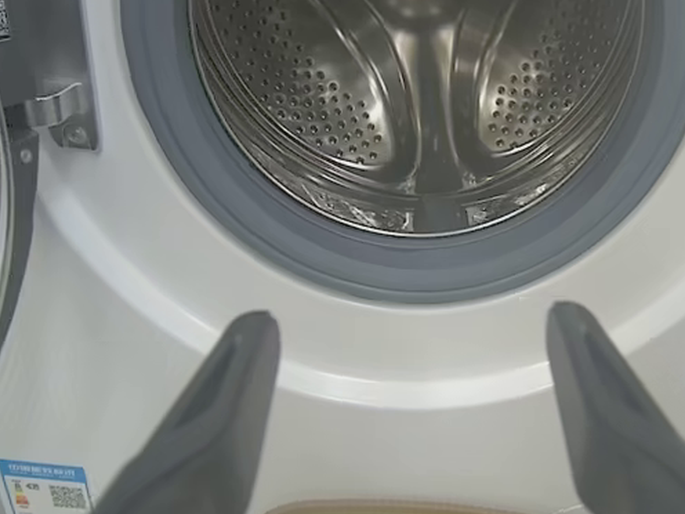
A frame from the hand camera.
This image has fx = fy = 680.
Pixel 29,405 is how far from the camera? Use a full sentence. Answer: The camera sees pixel 29,405 at a depth of 20.7 in.
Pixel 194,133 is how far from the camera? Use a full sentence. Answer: The camera sees pixel 194,133 at a depth of 16.8 in.
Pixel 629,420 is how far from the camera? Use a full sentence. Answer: The camera sees pixel 629,420 at a depth of 3.0 in.
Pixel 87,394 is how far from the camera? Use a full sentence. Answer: The camera sees pixel 87,394 at a depth of 20.3 in.
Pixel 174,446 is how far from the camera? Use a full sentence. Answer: The camera sees pixel 174,446 at a depth of 3.3 in.
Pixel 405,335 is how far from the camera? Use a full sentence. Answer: The camera sees pixel 405,335 at a depth of 19.3 in.
